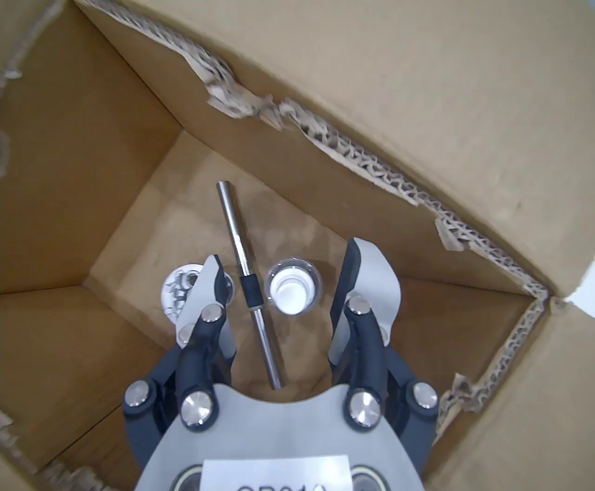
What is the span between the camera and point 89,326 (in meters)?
0.216

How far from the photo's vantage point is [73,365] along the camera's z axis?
173 mm

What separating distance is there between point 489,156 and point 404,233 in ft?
0.187

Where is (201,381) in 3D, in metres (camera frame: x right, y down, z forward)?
(-0.025, 0.038, 0.064)

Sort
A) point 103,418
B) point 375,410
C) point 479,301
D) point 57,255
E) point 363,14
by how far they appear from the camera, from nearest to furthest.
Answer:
point 375,410 → point 363,14 → point 479,301 → point 103,418 → point 57,255

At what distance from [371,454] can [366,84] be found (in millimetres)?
121

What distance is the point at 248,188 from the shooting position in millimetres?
249

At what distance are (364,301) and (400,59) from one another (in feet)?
0.328

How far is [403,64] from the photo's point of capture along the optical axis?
0.085 meters

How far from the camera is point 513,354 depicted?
0.301 feet

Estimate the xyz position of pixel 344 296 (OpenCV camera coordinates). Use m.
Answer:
(0.022, 0.021, 0.091)

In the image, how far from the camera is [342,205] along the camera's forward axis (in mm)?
157

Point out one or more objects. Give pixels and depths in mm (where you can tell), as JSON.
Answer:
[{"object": "clear cap", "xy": [291, 288]}, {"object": "metal rod", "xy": [237, 231], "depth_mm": 236}]

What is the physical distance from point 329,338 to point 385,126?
21.5 centimetres

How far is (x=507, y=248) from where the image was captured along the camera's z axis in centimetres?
8.8

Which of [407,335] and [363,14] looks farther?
[407,335]

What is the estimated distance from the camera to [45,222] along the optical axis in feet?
0.578
